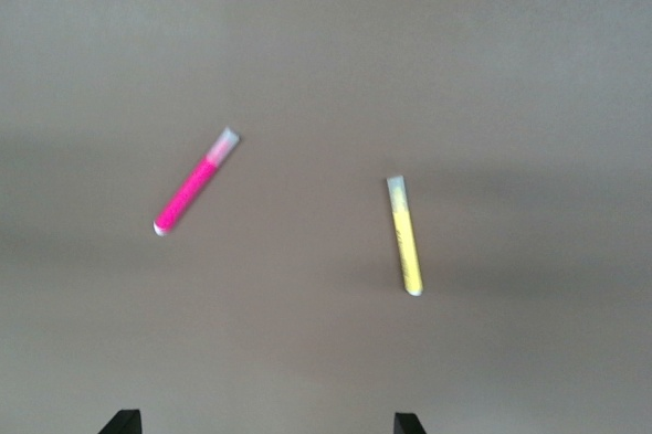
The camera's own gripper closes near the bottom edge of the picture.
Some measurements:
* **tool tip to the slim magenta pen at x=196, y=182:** 31.7cm
